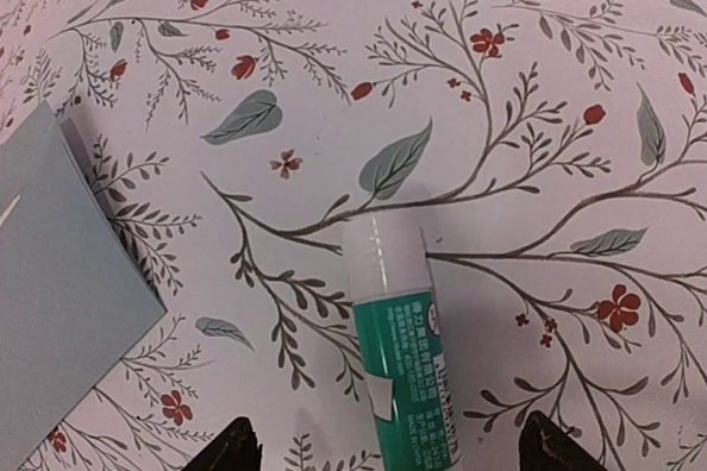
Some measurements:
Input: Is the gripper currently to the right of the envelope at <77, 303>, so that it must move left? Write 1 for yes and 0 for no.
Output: 1
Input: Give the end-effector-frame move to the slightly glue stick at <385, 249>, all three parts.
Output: Left by 0.0cm / up by 3.5cm / forward by 3.5cm.
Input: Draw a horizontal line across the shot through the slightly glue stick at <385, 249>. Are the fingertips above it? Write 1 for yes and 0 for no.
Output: 0.
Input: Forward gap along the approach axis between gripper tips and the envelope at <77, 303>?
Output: 5.4cm.
